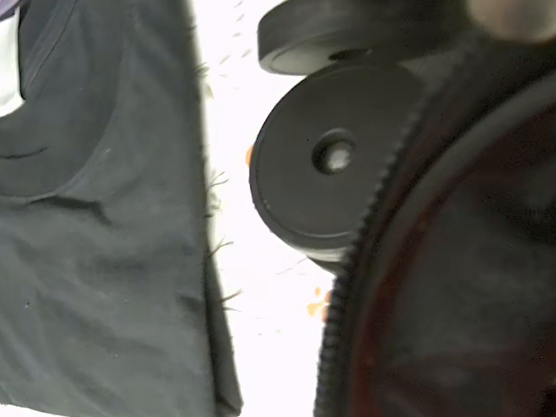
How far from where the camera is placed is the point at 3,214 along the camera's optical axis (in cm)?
25.1

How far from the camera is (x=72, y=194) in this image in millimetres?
234

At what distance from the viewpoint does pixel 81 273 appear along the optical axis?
0.765ft

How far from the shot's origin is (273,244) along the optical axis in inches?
8.16

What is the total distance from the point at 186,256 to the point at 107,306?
0.060 m

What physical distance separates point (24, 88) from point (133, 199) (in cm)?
8.3

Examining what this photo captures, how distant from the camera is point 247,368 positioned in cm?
21.8

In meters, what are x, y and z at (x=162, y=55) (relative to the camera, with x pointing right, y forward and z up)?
(-0.052, 0.205, 0.063)

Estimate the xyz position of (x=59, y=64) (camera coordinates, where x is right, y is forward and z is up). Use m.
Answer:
(-0.109, 0.222, 0.067)

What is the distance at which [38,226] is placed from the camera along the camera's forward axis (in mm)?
242

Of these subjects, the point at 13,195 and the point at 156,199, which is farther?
the point at 13,195

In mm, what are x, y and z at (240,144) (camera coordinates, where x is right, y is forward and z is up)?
(-19, 210, 26)

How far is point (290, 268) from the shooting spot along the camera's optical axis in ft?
0.672

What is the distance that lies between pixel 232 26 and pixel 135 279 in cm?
11.7

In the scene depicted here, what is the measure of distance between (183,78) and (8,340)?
0.664 ft

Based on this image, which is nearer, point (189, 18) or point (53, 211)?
point (189, 18)

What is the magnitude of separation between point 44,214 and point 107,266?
50 millimetres

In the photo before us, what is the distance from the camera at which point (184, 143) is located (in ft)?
0.670

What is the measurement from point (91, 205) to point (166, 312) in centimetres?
7.0

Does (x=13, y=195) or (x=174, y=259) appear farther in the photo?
(x=13, y=195)

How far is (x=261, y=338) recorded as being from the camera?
214 mm
